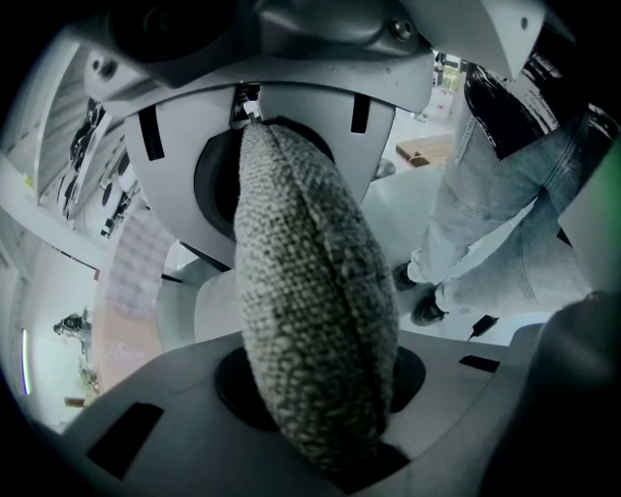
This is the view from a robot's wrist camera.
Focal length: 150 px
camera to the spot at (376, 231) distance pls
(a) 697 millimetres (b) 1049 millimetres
(b)
